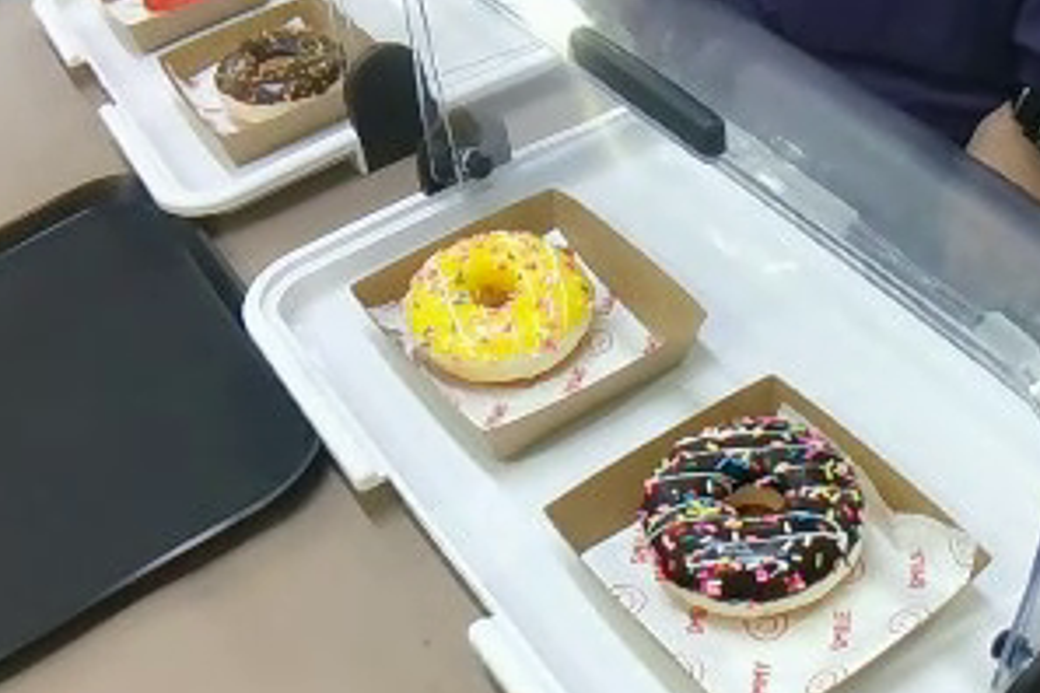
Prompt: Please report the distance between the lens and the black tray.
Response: 629 millimeters

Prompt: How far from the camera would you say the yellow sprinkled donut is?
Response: 636 millimeters

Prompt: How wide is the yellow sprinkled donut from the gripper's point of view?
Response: 95 millimeters

